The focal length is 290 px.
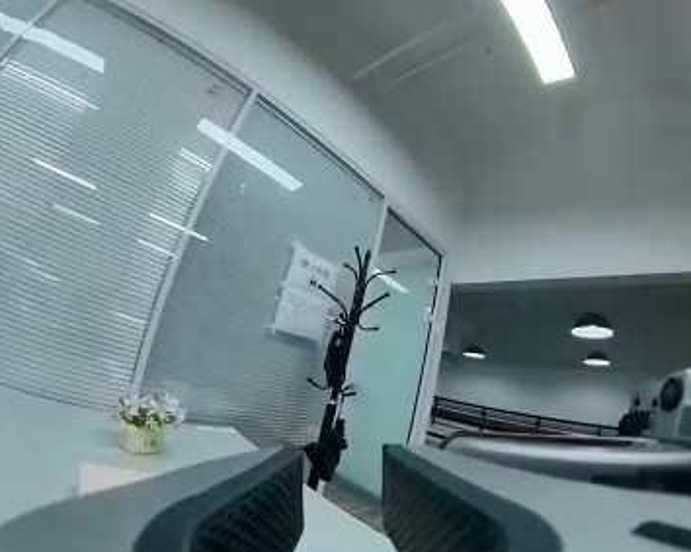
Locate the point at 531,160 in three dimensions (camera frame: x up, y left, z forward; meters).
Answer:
(1.117, -1.768, 2.464)

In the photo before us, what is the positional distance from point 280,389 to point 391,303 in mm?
1051

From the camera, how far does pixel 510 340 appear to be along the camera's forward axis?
483.6 centimetres

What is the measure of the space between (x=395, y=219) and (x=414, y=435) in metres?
1.644

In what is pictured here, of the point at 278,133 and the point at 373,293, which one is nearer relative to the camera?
the point at 278,133

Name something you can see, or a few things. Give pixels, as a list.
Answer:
- folder (133,474)

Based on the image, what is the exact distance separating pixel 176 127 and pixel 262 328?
3.225 ft

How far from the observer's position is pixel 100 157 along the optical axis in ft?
2.924

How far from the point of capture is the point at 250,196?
4.385ft

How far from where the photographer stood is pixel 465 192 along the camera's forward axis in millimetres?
2899

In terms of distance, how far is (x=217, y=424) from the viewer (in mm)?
1119

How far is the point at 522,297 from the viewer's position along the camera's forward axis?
4.156 metres

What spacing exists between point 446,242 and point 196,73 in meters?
2.211

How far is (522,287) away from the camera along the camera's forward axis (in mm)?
2184

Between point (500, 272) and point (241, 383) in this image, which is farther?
point (500, 272)

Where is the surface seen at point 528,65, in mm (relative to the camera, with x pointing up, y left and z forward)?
(1710, -1454, 1881)

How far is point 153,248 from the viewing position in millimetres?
1026

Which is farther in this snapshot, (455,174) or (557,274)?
(455,174)
